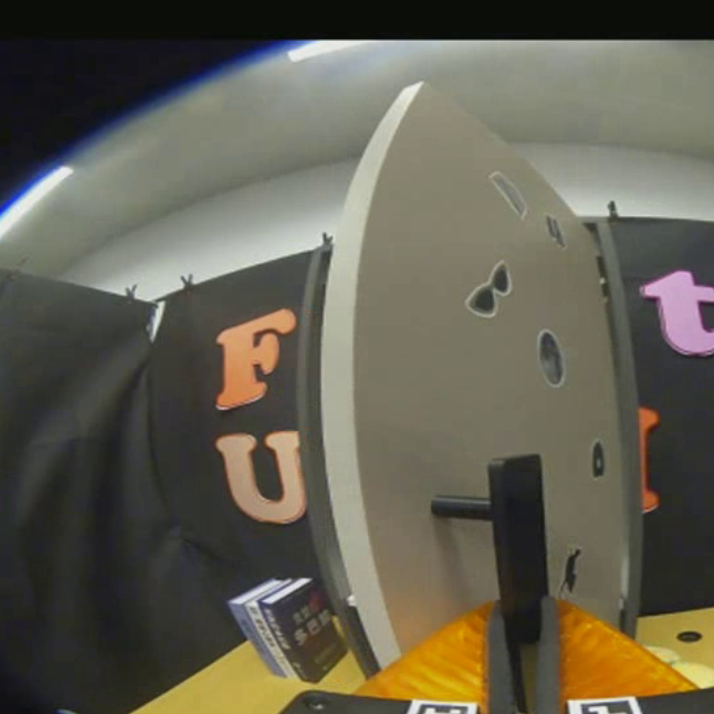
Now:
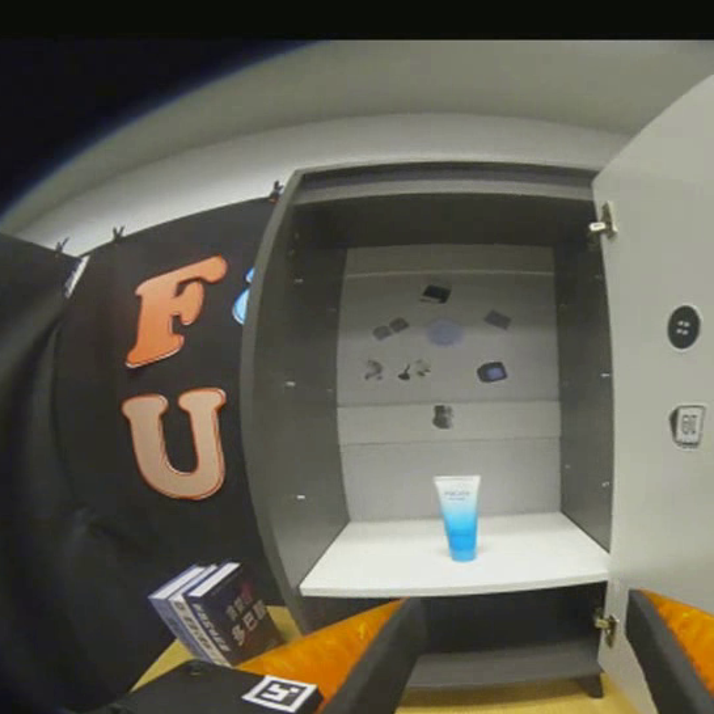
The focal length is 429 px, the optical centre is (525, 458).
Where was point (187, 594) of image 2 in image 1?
[261, 601]
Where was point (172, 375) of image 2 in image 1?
[258, 417]
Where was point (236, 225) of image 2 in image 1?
[303, 276]
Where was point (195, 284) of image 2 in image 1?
[270, 336]
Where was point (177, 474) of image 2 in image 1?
[265, 502]
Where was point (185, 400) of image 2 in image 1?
[271, 440]
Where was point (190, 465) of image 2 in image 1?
[277, 495]
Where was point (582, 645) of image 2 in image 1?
hidden
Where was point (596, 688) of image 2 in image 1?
hidden
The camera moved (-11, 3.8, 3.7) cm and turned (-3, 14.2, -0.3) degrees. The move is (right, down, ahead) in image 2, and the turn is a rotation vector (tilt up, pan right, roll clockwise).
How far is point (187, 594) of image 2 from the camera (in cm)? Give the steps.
In image 1: (261, 601)
Lens distortion: too large to triangulate
Depth by eye ≈ 43.3 cm
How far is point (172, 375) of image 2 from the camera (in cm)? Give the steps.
In image 1: (258, 417)
Lens distortion: too large to triangulate
Depth by eye ≈ 70.0 cm
